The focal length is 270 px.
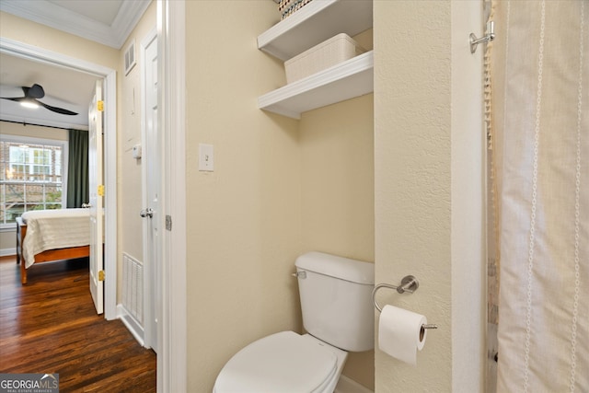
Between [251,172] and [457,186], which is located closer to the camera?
[457,186]

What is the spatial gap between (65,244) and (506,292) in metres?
4.10

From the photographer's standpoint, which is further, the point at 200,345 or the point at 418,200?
the point at 200,345

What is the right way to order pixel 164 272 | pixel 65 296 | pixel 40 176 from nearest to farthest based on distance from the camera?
pixel 164 272, pixel 65 296, pixel 40 176

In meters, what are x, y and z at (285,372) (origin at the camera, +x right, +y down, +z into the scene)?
(-0.03, 0.62, 0.97)

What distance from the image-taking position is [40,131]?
4.64 metres

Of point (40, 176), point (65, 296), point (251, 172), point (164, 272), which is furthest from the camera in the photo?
point (40, 176)

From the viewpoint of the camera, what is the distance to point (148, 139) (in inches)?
69.8

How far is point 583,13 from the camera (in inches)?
27.2

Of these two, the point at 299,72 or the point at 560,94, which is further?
the point at 299,72

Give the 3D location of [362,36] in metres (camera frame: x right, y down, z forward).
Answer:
(0.32, -0.75, 1.28)

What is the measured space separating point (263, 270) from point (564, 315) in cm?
108

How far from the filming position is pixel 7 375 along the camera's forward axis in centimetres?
154

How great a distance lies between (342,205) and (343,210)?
2 cm

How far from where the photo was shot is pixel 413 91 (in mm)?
784

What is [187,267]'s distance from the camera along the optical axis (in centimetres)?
109

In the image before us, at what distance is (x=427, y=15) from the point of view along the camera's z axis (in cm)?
76

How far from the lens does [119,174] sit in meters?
2.29

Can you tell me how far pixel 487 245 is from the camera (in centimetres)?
93

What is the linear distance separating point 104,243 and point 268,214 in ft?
5.73

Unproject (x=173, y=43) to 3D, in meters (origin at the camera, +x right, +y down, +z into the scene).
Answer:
(-0.47, -0.59, 1.07)

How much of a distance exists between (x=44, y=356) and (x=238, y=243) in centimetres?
163

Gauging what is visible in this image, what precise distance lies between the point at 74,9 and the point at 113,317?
239cm
